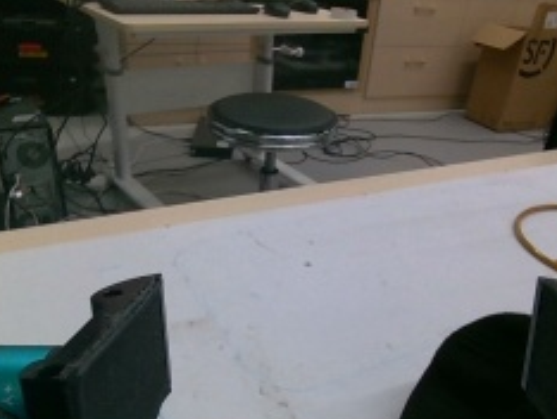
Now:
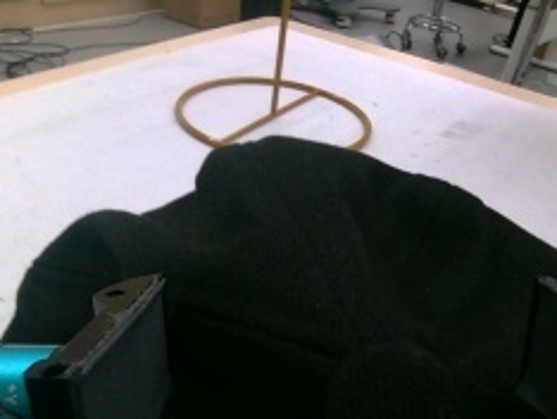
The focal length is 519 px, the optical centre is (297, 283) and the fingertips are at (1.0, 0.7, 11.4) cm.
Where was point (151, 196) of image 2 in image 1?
[494, 295]
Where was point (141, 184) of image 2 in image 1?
[485, 283]
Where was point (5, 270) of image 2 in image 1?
[392, 326]
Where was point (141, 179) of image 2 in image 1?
[485, 279]
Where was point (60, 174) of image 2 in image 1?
[425, 262]
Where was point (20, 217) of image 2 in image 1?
[398, 289]
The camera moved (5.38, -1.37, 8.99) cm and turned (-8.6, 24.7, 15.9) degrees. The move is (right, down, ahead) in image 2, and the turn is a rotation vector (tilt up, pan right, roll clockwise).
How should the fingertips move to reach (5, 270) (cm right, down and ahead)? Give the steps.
Same point in image 1: (392, 326)
Lens distortion: small
With the camera's turn undone = (392, 326) rotated by (8.6, -24.7, -15.9) degrees = (164, 251)
Disparity in x = 164 - 5 = 159 px
Pixels from centre = 164 - 297 = -133 px
Depth = (focal length × move right - pixels from centre × move ahead) / disparity = (519 × 5.38 - (-133) × 8.99) / 159 = (2792.22 - (-1195.67)) / 159 = 3987.89 / 159 = 25.1 cm
Right of the camera ≈ -14.3 cm
Down from the camera ≈ -0.6 cm
Offset = (right, down, depth) - fingertips = (-14.3, -0.6, 25.1) - (1.0, 0.7, 11.4) = (-15.3, -1.3, 13.7) cm
Would closing now pinch that exact spot? no
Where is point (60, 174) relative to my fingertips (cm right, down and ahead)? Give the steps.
Same point in image 1: (425, 262)
Lens distortion: small
With the camera's turn undone = (425, 262) rotated by (8.6, -24.7, -15.9) degrees = (178, 180)
Disparity in x = 178 - 60 = 118 px
Pixels from centre = 178 - 297 = -119 px
Depth = (focal length × move right - pixels from centre × move ahead) / disparity = (519 × 5.38 - (-119) × 8.99) / 118 = (2792.22 - (-1069.81)) / 118 = 3862.03 / 118 = 32.7 cm
Right of the camera ≈ -15.1 cm
Down from the camera ≈ -6.9 cm
Offset = (right, down, depth) - fingertips = (-15.1, -6.9, 32.7) - (1.0, 0.7, 11.4) = (-16.1, -7.6, 21.3) cm
Would closing now pinch that exact spot? no
